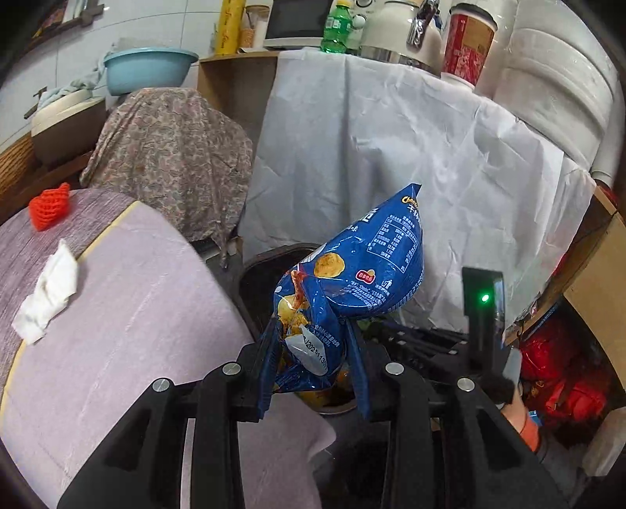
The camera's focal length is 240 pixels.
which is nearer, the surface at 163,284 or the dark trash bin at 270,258 The surface at 163,284
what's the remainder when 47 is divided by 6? 5
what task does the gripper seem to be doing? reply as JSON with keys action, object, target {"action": "drop", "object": "snack bag", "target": "dark bin"}
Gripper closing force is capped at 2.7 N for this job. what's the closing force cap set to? 2.7 N
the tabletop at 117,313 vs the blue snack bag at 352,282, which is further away The tabletop
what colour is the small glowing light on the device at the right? green
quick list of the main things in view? snack bag, gripper, dark bin, table, white cloth, red knitted item, basin, green bottle, paper cup, cardboard box
